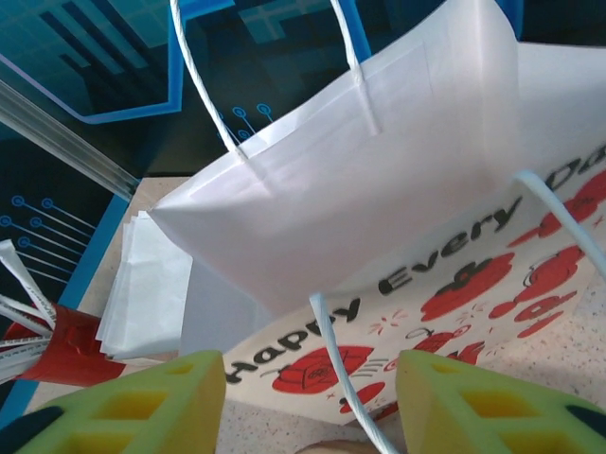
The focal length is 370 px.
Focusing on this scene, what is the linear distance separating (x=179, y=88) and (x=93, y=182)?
1.197ft

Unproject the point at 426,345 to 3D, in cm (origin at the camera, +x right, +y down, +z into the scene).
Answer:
(7.7, 7.3, 23.4)

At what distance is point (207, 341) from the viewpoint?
161 mm

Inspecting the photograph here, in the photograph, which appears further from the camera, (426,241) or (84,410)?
(426,241)

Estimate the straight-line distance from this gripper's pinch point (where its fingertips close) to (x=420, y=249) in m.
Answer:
0.065

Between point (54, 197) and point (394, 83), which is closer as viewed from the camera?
point (394, 83)

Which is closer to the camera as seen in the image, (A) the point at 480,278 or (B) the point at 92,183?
(A) the point at 480,278

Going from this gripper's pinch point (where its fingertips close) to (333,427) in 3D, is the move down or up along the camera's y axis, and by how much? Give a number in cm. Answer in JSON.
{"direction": "down", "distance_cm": 15.8}

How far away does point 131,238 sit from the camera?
530mm

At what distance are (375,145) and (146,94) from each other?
14.97 inches

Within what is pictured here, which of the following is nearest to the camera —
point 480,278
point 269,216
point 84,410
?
point 84,410

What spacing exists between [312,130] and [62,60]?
0.433m

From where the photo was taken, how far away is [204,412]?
7.7 cm

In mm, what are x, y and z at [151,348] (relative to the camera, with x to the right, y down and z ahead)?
(-183, 141, 442)

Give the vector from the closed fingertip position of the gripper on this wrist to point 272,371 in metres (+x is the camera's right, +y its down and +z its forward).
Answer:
(-0.016, 0.029, 0.074)

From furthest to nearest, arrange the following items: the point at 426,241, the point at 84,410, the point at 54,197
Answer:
the point at 54,197 → the point at 426,241 → the point at 84,410

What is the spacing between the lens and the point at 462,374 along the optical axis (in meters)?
0.075

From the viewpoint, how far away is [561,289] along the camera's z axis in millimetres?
252

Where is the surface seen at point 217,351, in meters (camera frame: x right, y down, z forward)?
(-0.021, 0.029, 0.088)

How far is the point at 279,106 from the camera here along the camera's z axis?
1.388 ft

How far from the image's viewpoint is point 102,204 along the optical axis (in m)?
0.719

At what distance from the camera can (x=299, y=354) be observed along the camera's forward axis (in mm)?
165

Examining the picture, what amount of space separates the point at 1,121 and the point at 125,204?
23.3 cm

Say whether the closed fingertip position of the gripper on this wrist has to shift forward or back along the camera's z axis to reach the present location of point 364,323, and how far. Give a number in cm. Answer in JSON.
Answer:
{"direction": "forward", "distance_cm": 7.5}

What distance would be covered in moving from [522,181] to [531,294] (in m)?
0.148

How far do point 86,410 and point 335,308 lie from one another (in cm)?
9.6

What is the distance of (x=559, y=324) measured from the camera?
0.322m
